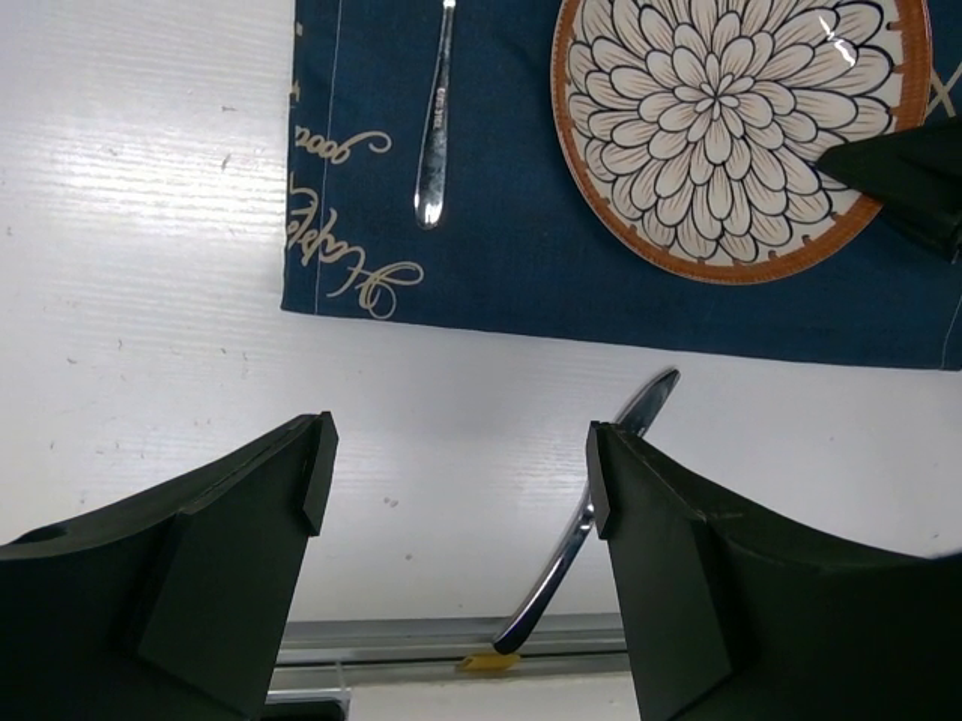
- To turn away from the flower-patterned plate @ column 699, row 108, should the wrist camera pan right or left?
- left
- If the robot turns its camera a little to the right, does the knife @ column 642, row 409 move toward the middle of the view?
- yes
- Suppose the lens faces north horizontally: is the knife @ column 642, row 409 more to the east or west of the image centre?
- east
